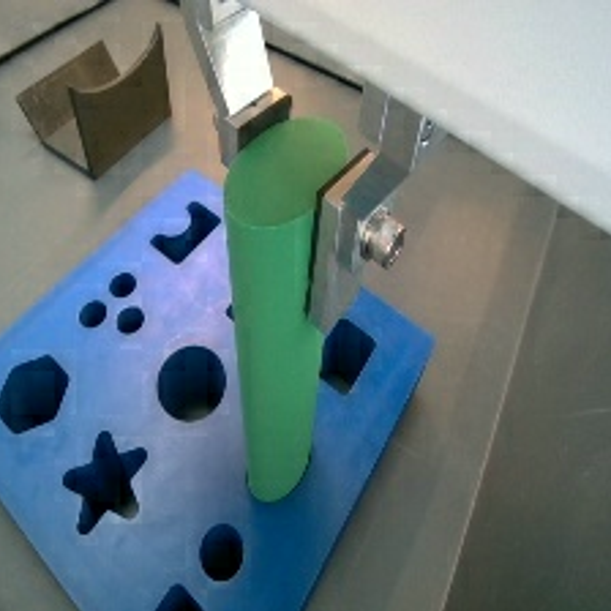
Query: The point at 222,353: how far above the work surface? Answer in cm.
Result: Approx. 4.9 centimeters
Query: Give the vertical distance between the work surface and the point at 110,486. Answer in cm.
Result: Approx. 2.0 centimeters
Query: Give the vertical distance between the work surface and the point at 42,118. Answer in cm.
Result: Approx. 1.7 centimeters
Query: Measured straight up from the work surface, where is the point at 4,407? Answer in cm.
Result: Approx. 4.2 centimeters
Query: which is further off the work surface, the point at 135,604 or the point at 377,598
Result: The point at 135,604
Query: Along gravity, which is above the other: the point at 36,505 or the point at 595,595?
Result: The point at 595,595
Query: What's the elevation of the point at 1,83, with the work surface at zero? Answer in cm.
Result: Approx. 0.0 centimeters
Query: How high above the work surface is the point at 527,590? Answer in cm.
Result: Approx. 5.9 centimeters
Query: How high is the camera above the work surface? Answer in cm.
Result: Approx. 27.1 centimeters
